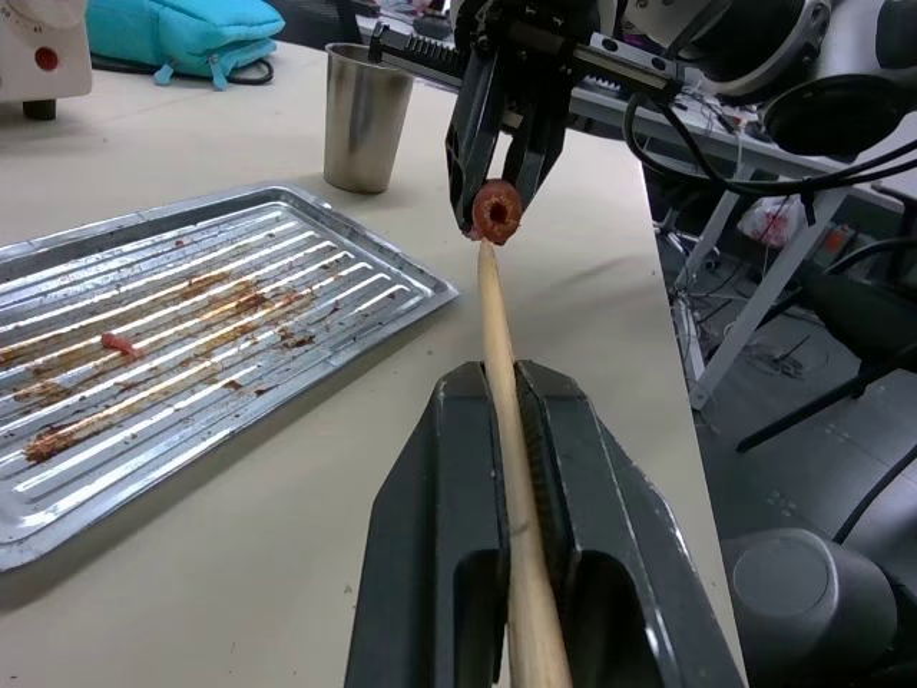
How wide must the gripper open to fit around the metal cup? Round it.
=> 5 cm
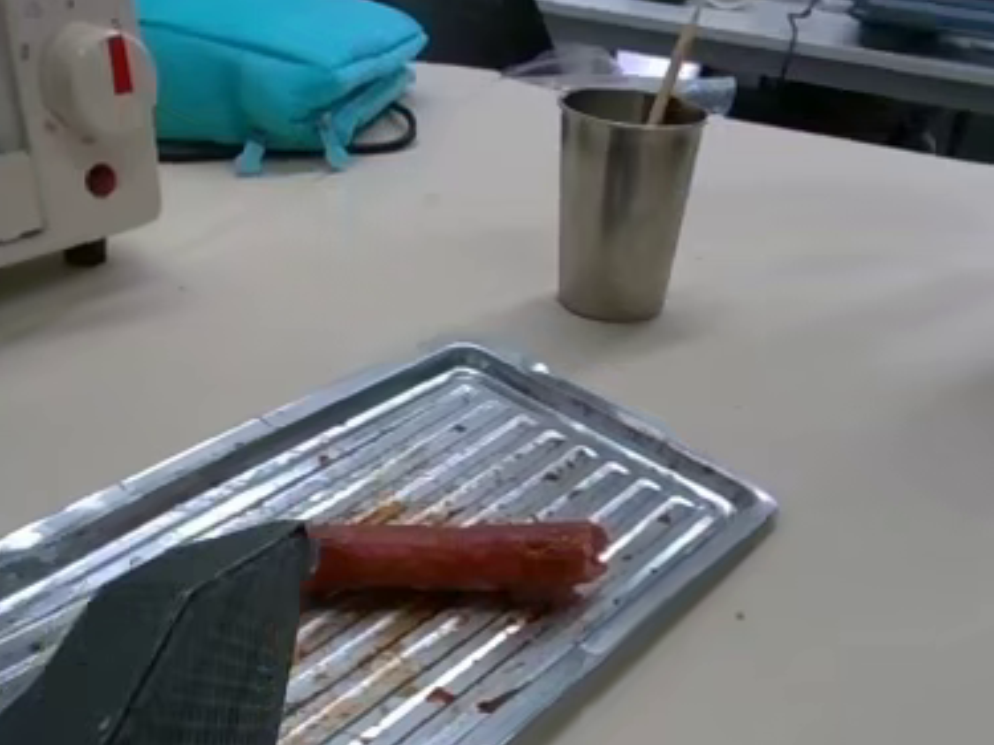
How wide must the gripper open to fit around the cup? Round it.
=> 5 cm
